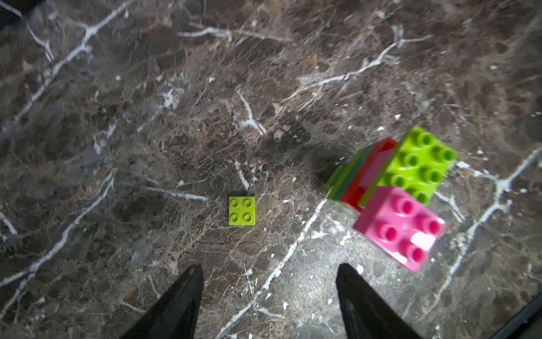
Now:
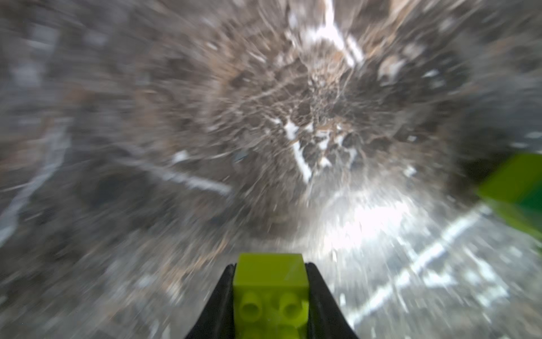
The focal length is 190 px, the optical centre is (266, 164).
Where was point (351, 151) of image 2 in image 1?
[266, 172]
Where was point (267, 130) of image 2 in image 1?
[225, 165]
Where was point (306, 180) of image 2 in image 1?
[247, 189]
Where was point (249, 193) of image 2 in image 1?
[218, 199]
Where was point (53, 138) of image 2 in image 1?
[106, 179]
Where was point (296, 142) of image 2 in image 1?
[240, 170]
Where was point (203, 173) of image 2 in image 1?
[193, 191]
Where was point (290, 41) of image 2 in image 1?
[234, 126]
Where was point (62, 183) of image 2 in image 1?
[107, 206]
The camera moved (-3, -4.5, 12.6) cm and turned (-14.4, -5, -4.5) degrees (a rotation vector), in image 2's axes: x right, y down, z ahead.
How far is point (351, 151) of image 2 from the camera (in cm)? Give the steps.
Match in image 1: (266, 172)
Lens distortion: small
Without the rotation = (266, 172) rotated by (14.4, 5, 4.5) degrees = (284, 124)
Shift in x = 284 - 351 = -67 px
Pixels from centre = 284 - 266 = 18 px
Depth = (focal length * move right - pixels from centre * move ahead) / shift = (190 * (-3) - 18 * 12.6) / (-67) = (-570 - 226.8) / (-67) = -796.8 / (-67) = 11.9 cm
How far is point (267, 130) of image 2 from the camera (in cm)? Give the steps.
Match in image 1: (225, 165)
Lens distortion: small
Without the rotation = (225, 165) rotated by (14.4, 5, 4.5) degrees = (243, 114)
Shift in x = 243 - 267 = -24 px
Pixels from centre = 243 - 266 = -23 px
Depth = (focal length * move right - pixels from centre * move ahead) / shift = (190 * (-3) - (-23) * 12.6) / (-24) = (-570 - (-289.8)) / (-24) = -280.2 / (-24) = 11.7 cm
